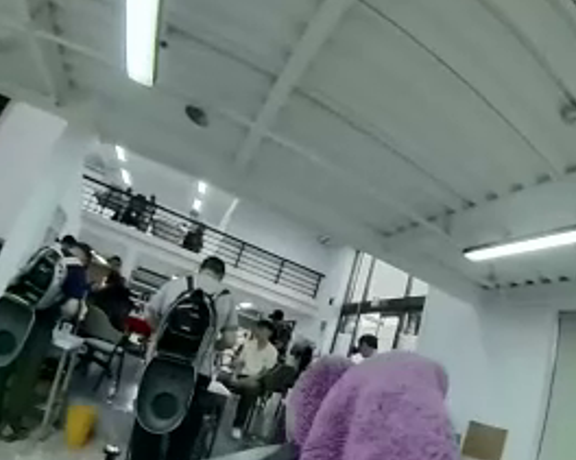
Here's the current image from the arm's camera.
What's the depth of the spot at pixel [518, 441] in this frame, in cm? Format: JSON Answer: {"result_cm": 280.0}
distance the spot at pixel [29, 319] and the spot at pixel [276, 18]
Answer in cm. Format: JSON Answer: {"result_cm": 234.9}
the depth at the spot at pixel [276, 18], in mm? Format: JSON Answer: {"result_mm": 1779}
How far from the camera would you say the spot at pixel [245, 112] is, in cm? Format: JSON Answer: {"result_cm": 266.5}
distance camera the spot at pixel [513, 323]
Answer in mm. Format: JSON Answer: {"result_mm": 3615}
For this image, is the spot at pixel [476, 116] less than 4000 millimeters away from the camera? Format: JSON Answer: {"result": true}
